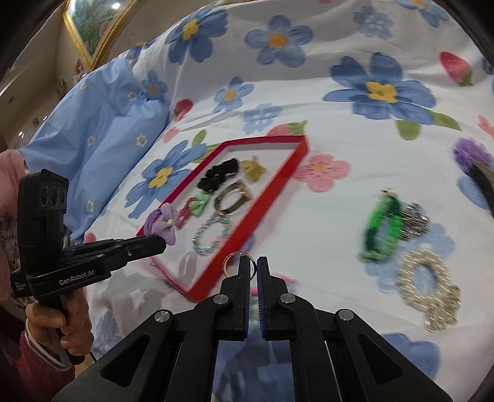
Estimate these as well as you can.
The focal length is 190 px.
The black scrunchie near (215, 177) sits 0.335 meters from the camera.
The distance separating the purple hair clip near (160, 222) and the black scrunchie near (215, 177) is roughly 0.165 meters.
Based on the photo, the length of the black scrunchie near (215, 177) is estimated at 0.085 meters.
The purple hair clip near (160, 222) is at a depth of 0.191 meters.
